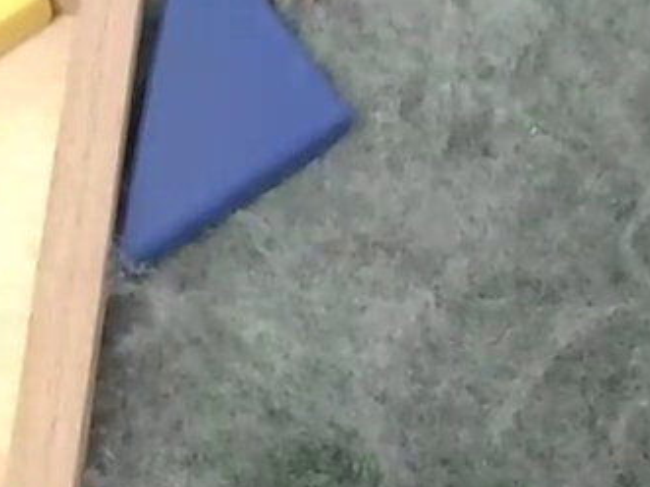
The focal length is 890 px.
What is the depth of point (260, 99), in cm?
15.1
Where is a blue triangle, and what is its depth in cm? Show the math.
Location: (242, 110)
Opposite edges: (147, 85), (349, 126)
Size in pixels = √((349 - 147)² + (126 - 85)²) = 206 px
Real size ≈ 3.5 cm
Distance = focal length × real size / size in pixels = 890 × 3.5 / 206 = 15.1 cm
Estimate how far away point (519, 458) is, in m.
0.155
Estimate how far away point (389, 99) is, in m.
0.162
